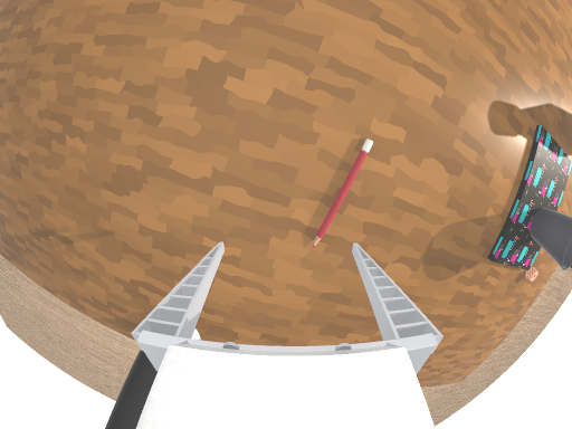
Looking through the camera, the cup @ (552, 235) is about 194 mm away.
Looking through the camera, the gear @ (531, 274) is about 279 mm away.
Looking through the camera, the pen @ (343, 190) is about 227 mm away.
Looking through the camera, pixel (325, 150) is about 219 mm away.
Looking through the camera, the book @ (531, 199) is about 227 mm away.
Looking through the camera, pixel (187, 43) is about 176 mm away.
